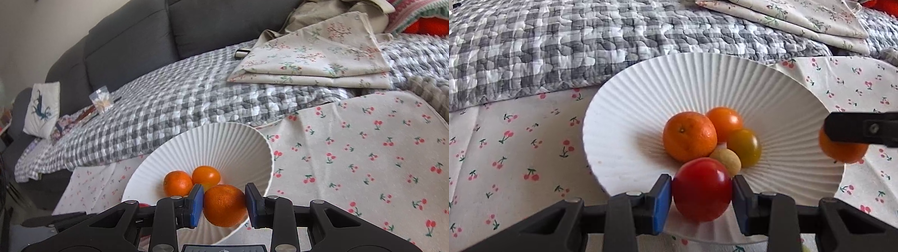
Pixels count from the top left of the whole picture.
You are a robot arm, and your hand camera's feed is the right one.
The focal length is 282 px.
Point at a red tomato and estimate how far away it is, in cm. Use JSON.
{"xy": [702, 189], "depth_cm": 13.9}
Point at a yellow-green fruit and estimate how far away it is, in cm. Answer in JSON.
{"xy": [745, 147], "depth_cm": 22.4}
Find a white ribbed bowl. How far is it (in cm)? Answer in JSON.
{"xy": [631, 103], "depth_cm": 24.6}
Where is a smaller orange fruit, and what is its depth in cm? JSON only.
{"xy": [725, 119], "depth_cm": 24.1}
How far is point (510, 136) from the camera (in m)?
0.233
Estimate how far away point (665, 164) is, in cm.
21.9
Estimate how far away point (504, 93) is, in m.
0.258
